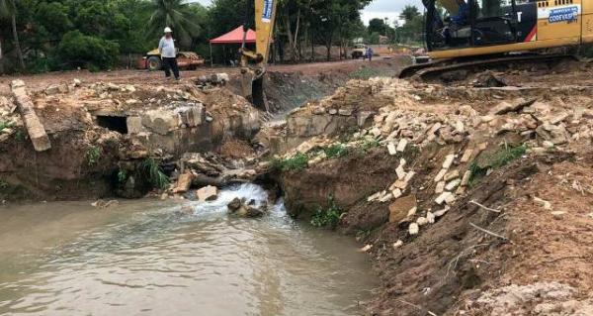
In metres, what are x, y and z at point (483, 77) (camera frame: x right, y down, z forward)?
(4.22, -1.81, 12.81)

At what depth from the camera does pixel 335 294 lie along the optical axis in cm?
677

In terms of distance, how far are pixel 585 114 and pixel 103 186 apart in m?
9.45

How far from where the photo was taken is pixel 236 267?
779cm

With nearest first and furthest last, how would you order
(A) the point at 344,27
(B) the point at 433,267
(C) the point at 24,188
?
(B) the point at 433,267 → (C) the point at 24,188 → (A) the point at 344,27

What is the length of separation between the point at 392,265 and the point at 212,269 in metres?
2.43

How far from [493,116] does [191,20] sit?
3982cm

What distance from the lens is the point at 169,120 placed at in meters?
13.3

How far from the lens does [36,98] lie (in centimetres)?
1267

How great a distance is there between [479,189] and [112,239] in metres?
5.89

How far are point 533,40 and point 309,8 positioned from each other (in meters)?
28.3

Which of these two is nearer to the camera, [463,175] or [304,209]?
[463,175]

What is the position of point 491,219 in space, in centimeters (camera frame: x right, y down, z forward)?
(197, 62, 572)

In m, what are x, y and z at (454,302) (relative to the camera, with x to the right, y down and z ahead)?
(1.32, 1.21, 4.77)

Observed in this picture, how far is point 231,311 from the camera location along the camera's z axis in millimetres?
6391

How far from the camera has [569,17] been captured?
12.0 meters

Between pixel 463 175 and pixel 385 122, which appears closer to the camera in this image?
pixel 463 175

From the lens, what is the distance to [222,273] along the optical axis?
7.56m

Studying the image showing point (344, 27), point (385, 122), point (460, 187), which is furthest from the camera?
point (344, 27)

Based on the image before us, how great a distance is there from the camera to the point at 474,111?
9250 millimetres

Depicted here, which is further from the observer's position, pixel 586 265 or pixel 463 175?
pixel 463 175

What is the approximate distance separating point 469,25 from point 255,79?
30.4ft

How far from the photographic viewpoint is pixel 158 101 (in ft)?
45.5
